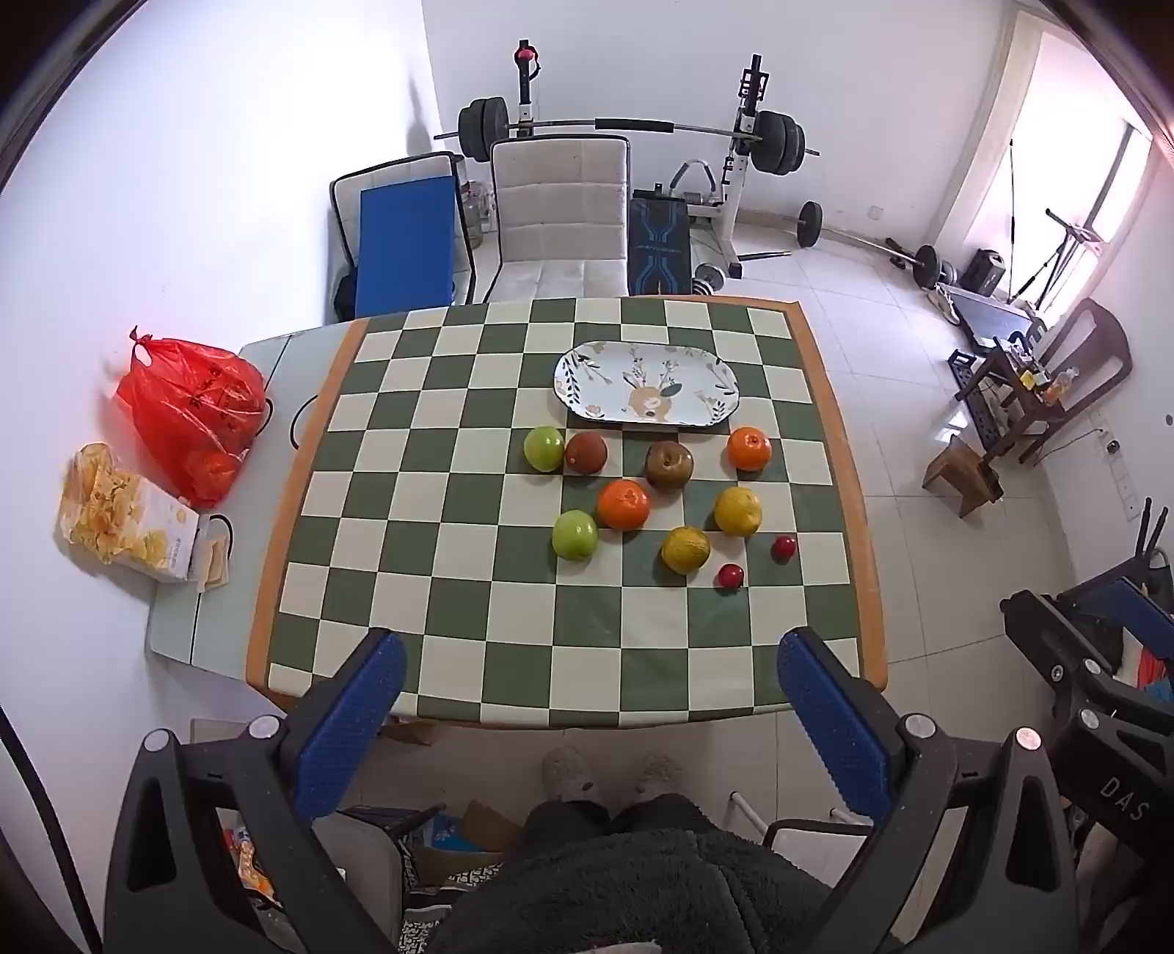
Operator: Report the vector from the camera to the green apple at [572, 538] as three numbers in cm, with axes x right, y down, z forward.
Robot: (-2.1, 4.5, 51.5)
